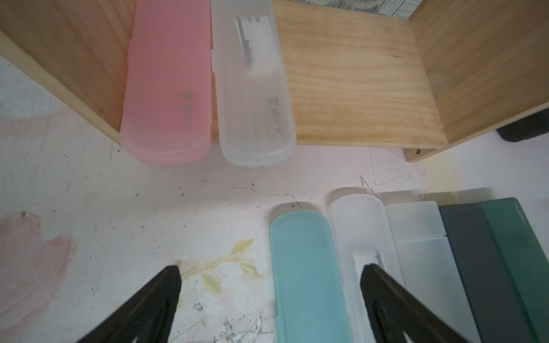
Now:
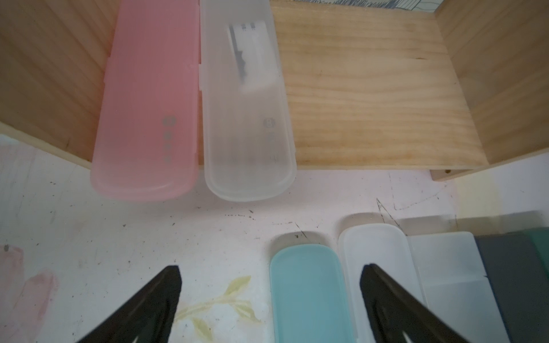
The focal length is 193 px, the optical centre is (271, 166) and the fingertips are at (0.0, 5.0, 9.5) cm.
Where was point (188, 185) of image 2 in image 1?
[204, 151]
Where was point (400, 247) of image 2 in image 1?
[379, 214]
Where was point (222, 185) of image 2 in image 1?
[234, 149]
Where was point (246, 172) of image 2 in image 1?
[254, 141]
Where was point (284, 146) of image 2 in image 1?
[286, 120]
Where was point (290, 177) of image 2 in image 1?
[291, 145]
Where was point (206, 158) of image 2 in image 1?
[220, 128]
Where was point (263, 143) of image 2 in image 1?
[268, 118]
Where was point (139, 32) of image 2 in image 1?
[157, 18]
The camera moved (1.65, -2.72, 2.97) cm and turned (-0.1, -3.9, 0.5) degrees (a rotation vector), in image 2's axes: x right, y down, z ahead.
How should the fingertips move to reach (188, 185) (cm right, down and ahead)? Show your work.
Match in image 1: (204, 151)
Lens distortion: small, but non-square pixels can throw off triangulation
Estimated depth ~ 15.4 cm
Right of the camera = (x - centre x) * depth / focal length = (188 - 271) * 15.4 / 193 = -6.6 cm
Down from the camera = (y - centre y) * depth / focal length = (185 - 166) * 15.4 / 193 = 1.5 cm
Offset = (right, down, depth) - fingertips = (-6.6, 1.5, 15.4) - (0.0, 5.0, 9.5) = (-6.6, -3.5, 5.9) cm
Between the fingers? no
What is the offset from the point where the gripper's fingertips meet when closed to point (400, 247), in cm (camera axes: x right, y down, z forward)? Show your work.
Match in image 1: (379, 214)
Lens distortion: small
With the camera's turn undone = (379, 214) rotated by (0.1, 3.9, -0.5) degrees = (397, 215)
Shift in y = 215 - 247 = -32 px
Pixels from centre = 215 - 166 = 49 px
Depth = (focal length * move down - pixels from centre * move ahead) / shift = (193 * (-2.72) - 49 * 2.97) / (-32) = (-524.96 - 145.53) / (-32) = -670.49 / (-32) = 21.0 cm
Right of the camera ~ 14.2 cm
Down from the camera ~ 8.2 cm
Offset = (right, down, depth) - fingertips = (14.2, 8.2, 21.0) - (0.0, 5.0, 9.5) = (14.2, 3.2, 11.5) cm
Between the fingers? no
